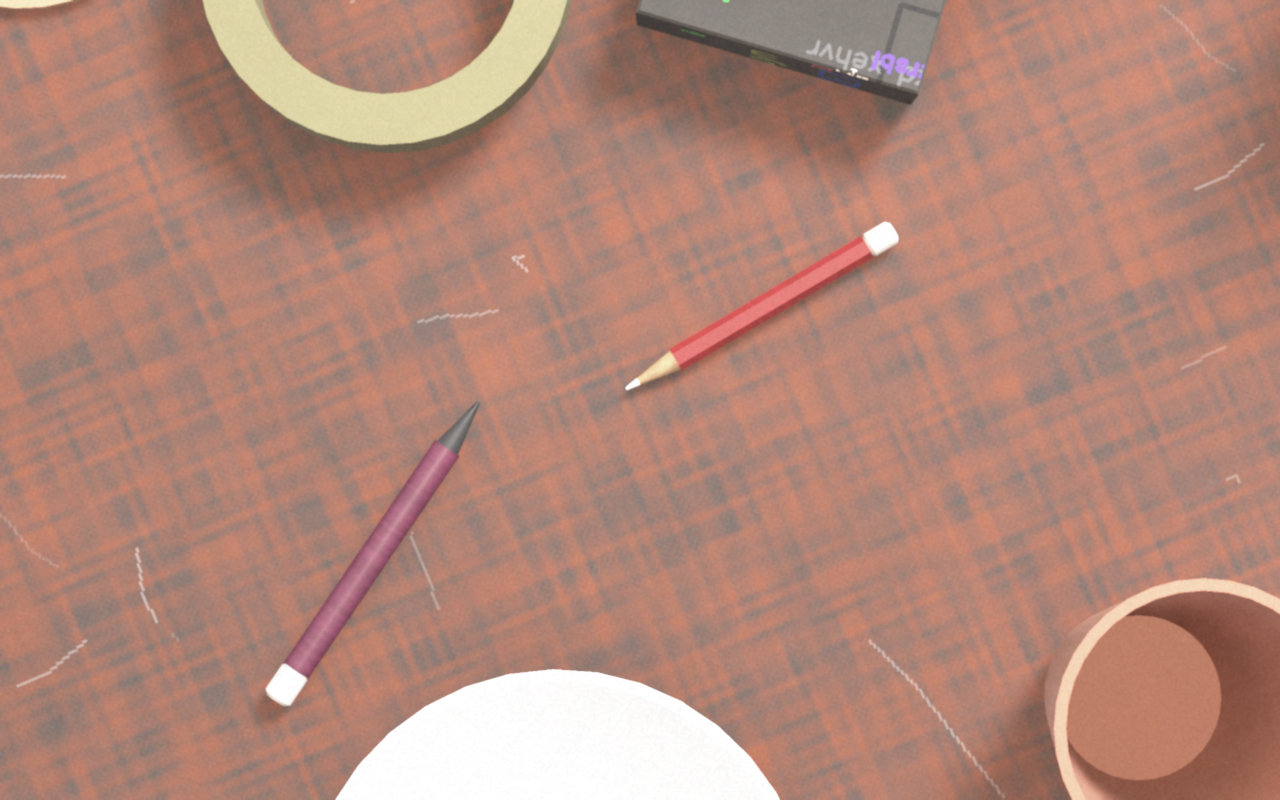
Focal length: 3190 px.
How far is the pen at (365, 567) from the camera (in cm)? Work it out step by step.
True span ≈ 10.2 cm
Edges: (275, 700), (478, 402)
Apparent span = √((478 − 275)² + (700 − 402)²) = 361 px
Distance from the camera = focal length × true span / apparent span = 3190 × 10.2 / 361 = 90.1 cm
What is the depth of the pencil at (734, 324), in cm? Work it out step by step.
True span ≈ 8.8 cm
Edges: (626, 388), (893, 231)
Apparent span = √((893 − 626)² + (388 − 231)²) = 310 px
Distance from the camera = focal length × true span / apparent span = 3190 × 8.8 / 310 = 90.6 cm
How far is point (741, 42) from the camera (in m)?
0.884
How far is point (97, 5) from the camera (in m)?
0.910
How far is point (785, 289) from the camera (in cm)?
90.2
